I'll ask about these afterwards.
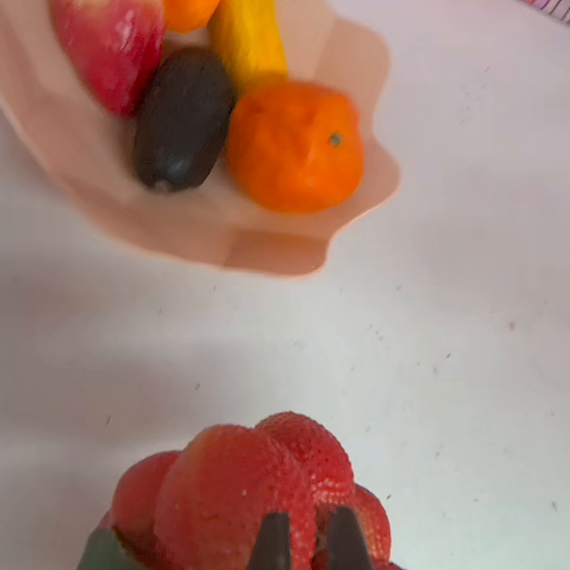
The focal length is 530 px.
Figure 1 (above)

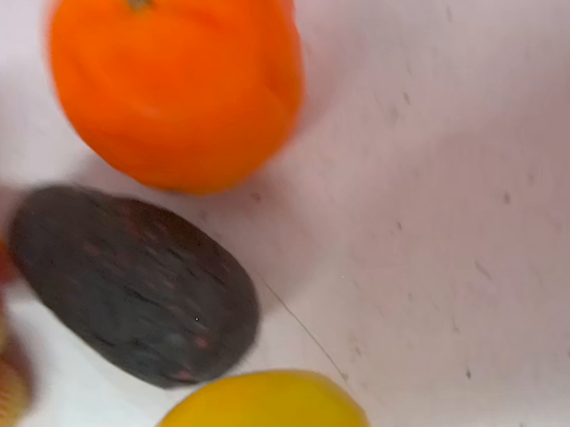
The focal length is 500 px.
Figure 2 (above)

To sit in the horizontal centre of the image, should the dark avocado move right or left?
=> Right
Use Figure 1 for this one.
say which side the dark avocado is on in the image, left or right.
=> Left
